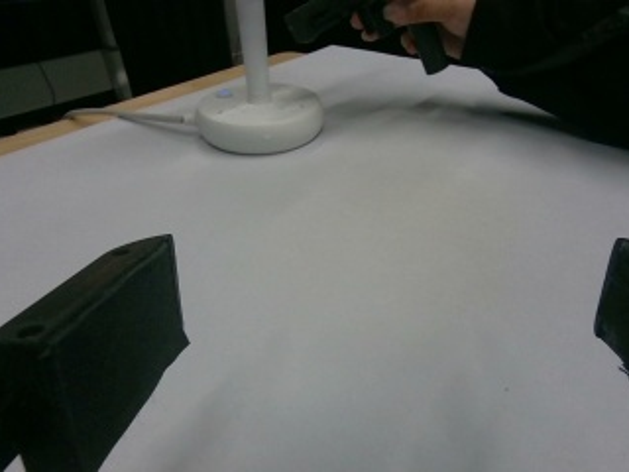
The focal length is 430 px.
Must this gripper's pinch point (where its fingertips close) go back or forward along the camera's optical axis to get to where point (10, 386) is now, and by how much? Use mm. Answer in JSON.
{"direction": "back", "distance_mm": 49}

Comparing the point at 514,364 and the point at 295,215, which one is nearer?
the point at 514,364

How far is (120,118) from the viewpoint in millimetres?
458

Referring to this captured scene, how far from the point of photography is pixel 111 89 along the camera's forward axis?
1185 millimetres

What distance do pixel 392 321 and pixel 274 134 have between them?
0.21m

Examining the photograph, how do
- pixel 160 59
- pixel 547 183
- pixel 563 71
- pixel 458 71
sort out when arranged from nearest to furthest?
1. pixel 547 183
2. pixel 563 71
3. pixel 458 71
4. pixel 160 59

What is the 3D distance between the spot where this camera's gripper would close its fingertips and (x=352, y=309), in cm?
11.8

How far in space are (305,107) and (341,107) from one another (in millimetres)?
91

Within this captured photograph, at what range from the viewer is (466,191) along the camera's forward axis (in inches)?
12.50

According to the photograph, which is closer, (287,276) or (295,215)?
(287,276)

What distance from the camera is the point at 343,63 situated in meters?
0.61

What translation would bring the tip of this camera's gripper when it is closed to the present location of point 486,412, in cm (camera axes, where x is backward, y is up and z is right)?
(-6.1, -6.7, 5.4)

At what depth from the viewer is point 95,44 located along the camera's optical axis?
1.12 meters

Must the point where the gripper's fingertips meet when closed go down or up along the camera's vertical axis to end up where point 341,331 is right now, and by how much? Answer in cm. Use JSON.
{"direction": "down", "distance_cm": 4.0}

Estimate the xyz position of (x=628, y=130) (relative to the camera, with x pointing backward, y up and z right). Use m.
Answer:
(-0.352, 0.092, 0.275)

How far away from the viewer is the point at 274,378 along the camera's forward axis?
0.635 feet

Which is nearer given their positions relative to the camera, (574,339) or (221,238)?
(574,339)

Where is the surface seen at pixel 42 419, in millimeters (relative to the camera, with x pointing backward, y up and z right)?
(-65, -27, -39)

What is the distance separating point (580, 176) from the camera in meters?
0.33

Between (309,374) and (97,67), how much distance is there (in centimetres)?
120.3

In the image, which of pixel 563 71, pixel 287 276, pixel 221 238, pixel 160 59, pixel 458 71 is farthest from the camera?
pixel 160 59

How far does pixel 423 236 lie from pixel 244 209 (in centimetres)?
12.8

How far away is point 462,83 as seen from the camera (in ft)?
1.73

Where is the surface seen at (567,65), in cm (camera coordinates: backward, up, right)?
(-35.0, 14.7, 21.8)

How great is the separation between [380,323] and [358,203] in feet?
0.38

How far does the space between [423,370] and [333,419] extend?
48 millimetres

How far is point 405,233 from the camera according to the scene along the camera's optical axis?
0.28 meters
